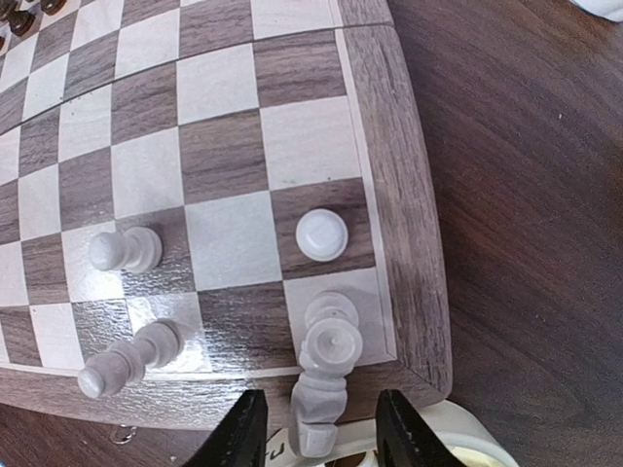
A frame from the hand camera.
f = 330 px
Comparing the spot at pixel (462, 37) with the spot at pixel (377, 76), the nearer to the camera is the spot at pixel (377, 76).
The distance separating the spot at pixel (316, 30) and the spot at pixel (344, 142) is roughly 5 cm.
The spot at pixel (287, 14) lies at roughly 11 cm from the camera.
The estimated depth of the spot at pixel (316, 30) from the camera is 11 cm.
